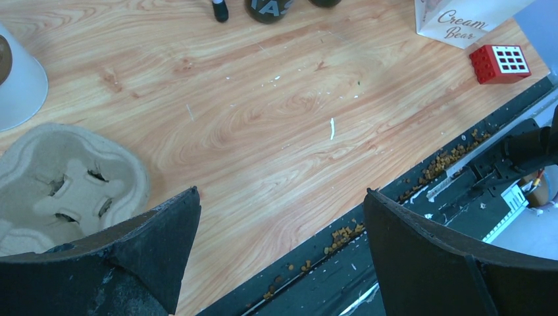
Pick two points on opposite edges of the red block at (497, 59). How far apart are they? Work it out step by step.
Actual size ≈ 7.6 cm
Edges: (493, 45), (506, 83)
Apparent size = √((506 - 493)² + (83 - 45)²) = 40 px
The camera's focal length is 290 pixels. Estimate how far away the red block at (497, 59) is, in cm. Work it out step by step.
Distance = focal length · actual size / apparent size = 290 · 7.6 / 40 = 55.1 cm
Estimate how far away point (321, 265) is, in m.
0.36
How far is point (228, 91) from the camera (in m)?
0.38
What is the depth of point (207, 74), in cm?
37.6
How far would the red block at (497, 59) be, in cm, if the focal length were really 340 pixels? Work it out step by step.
Distance = focal length · actual size / apparent size = 340 · 7.6 / 40 = 64.6 cm
